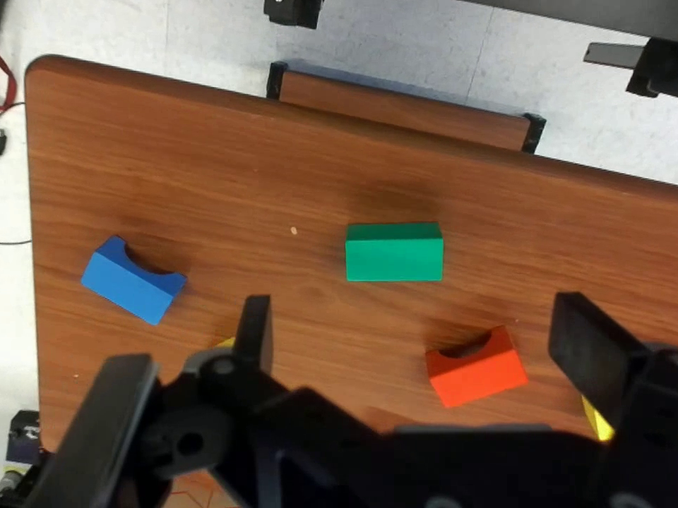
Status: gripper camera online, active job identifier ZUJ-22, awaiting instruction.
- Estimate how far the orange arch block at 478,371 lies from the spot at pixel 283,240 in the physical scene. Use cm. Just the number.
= 15.9
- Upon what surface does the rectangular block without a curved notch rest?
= The rectangular block rests on the wooden tabletop.
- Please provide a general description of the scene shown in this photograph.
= The photograph looks down on a wooden table bearing several coloured blocks, with a pale floor visible beyond its edges. Dark gripper parts occupy the lower portion of the view and partly obscure the tabletop.
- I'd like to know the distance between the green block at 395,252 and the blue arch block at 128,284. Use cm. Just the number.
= 18.0
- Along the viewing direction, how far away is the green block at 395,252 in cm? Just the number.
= 32.2
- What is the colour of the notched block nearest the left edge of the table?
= Blue
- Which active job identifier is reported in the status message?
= The active job identifier reported is ZUJ-22.
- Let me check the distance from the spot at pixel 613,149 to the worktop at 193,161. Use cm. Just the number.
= 95.9
